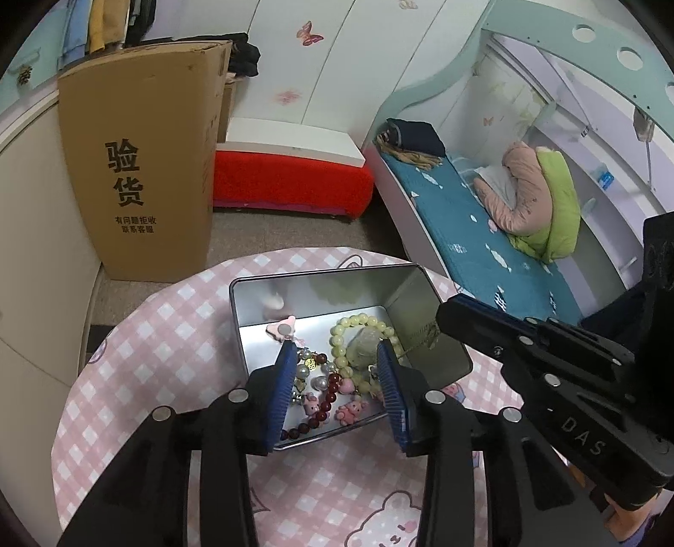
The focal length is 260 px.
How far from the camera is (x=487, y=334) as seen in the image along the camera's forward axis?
0.341 ft

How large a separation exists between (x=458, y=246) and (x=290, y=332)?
2.947ft

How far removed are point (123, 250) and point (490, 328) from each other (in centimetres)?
102.9

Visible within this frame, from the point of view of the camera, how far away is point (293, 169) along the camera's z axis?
1068 millimetres

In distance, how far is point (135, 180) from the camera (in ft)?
1.77

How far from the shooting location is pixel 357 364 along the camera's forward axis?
200mm

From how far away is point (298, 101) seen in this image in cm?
112.9

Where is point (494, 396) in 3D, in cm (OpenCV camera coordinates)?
(17.3, 13.4, 22.9)

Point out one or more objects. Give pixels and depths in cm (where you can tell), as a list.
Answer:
- chain (425, 337)
- pale yellow-green bead bracelet (359, 320)
- teal sheet (466, 234): 101.2 cm
- dark red bead bracelet (327, 403)
- pink checked cloth (167, 320): 17.5 cm
- open silver tin (316, 294): 18.7 cm

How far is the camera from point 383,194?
1237mm

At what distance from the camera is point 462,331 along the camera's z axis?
11.6cm

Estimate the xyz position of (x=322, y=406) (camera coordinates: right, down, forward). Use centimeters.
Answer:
(-1.1, 9.7, 17.4)

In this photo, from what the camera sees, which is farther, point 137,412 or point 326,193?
point 326,193

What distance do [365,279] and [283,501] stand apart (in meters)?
0.17

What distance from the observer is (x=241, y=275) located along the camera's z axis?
22.3 cm

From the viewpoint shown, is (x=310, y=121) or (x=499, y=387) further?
(x=310, y=121)

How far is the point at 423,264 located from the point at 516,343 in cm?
91.4

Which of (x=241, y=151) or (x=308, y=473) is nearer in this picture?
(x=308, y=473)
